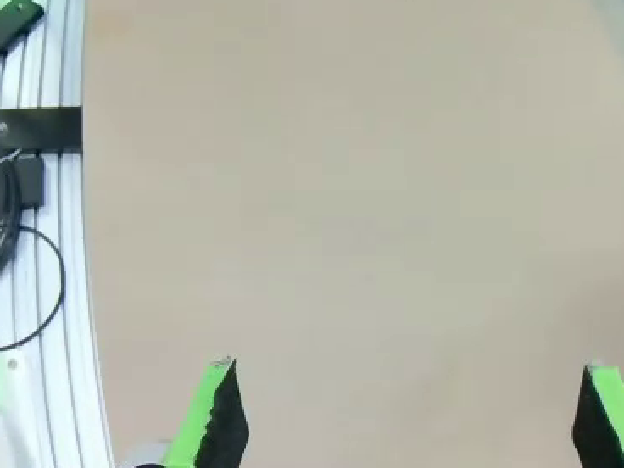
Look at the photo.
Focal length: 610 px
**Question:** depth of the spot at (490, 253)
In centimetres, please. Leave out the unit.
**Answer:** 53

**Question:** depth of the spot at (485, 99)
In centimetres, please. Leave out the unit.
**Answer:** 60

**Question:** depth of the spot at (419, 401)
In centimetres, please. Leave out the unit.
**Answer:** 47

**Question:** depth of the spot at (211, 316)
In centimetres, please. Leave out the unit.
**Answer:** 49

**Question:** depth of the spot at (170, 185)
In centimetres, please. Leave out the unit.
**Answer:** 53

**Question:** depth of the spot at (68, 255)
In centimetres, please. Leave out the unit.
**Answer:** 65

